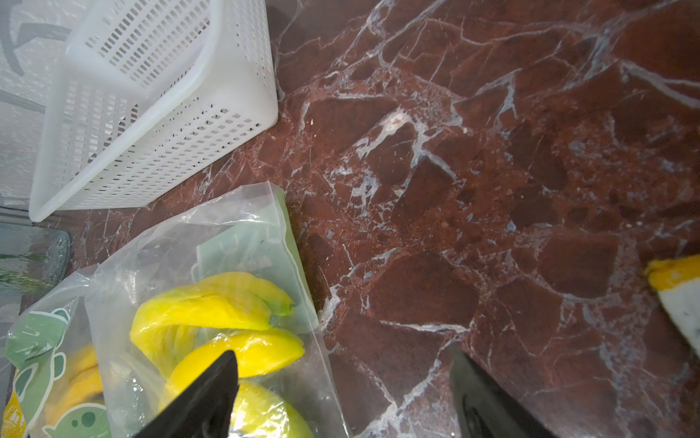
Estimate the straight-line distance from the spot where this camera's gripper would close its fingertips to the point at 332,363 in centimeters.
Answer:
11.3

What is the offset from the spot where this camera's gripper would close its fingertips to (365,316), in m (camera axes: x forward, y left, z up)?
(0.093, -0.017, -0.018)

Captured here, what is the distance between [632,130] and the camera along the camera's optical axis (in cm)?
13.6

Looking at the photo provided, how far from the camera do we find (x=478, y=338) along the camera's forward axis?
0.153 meters

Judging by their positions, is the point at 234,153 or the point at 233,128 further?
the point at 234,153

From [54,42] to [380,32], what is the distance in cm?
52.7

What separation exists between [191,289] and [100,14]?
386mm

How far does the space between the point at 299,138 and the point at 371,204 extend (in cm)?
10.7

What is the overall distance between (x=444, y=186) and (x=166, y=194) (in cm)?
37.3

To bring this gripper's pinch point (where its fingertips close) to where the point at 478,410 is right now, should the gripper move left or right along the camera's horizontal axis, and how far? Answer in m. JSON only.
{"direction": "right", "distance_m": 0.041}

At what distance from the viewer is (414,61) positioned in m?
0.206

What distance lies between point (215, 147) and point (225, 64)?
0.106 m

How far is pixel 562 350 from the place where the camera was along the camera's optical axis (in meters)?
0.134

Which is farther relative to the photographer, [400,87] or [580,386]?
[400,87]

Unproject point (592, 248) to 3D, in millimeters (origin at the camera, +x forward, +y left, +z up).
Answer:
(135, -138, -14)

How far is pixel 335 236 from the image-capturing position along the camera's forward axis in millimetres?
213

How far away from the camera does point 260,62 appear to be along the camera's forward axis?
0.239 m

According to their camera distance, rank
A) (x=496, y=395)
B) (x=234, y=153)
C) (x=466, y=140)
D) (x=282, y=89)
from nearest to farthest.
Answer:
1. (x=496, y=395)
2. (x=466, y=140)
3. (x=282, y=89)
4. (x=234, y=153)

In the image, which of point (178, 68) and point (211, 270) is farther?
point (178, 68)

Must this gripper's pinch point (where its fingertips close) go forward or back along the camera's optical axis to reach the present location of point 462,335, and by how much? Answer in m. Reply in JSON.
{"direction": "forward", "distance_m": 0.062}

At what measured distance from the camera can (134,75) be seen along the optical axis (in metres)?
0.394

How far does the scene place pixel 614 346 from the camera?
0.125m

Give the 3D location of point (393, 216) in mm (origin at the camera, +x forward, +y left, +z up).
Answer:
(192, -40, 3)

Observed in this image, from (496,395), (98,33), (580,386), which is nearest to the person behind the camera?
(496,395)

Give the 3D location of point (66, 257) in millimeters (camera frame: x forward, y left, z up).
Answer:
(489, 549, -68)

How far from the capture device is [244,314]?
185 mm

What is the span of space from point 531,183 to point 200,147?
29.0 centimetres
